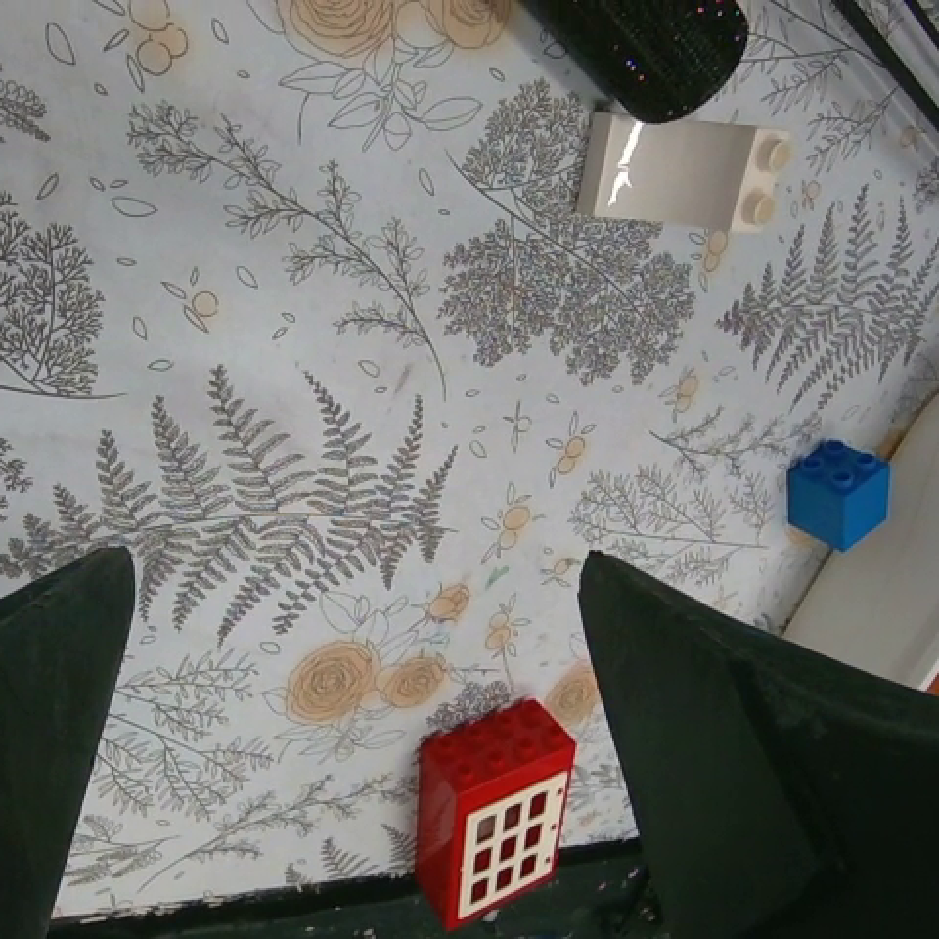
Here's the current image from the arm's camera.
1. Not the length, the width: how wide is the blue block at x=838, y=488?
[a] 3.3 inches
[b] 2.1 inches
[b]
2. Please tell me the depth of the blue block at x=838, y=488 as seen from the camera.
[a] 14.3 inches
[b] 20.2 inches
[a]
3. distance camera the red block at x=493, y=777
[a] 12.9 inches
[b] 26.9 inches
[a]
